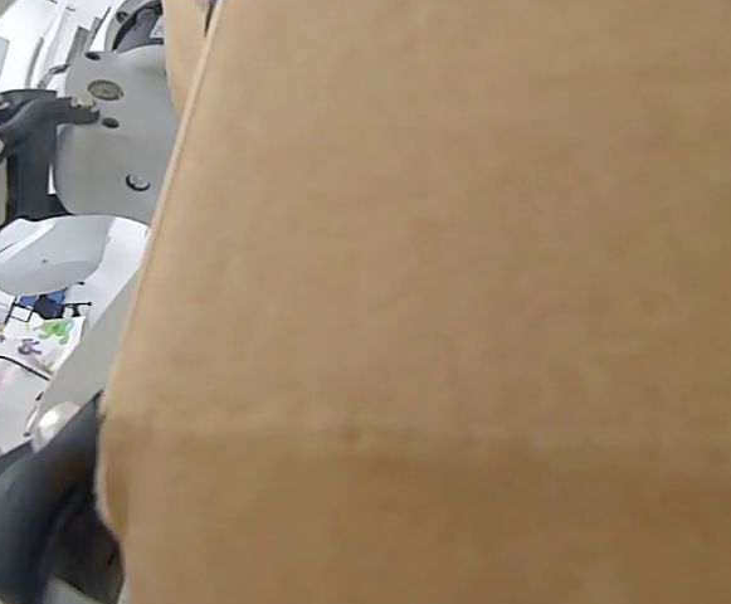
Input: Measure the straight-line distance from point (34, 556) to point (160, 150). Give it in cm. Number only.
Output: 14.2
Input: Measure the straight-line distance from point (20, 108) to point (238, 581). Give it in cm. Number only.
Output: 16.8
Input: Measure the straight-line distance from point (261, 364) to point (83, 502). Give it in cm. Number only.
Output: 3.5
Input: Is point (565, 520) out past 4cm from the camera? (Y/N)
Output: Y.
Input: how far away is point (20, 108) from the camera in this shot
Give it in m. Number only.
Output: 0.163
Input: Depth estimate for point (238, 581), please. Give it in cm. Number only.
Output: 5.0
